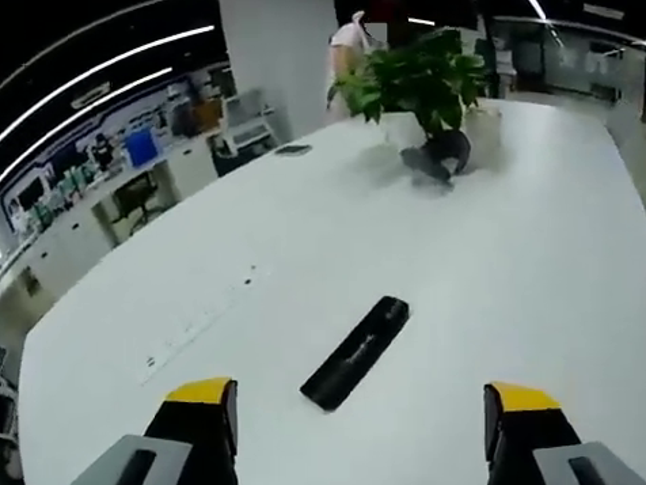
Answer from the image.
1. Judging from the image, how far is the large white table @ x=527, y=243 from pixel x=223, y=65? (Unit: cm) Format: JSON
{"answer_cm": 539.2}
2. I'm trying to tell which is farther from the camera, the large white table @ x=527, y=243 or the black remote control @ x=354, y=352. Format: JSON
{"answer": "large white table"}
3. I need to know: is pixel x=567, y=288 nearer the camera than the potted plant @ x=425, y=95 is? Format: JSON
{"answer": true}
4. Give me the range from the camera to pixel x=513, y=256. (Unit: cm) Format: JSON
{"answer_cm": 33.3}
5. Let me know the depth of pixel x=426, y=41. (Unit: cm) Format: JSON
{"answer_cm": 50.3}
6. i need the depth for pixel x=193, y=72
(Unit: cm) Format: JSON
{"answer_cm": 405.9}
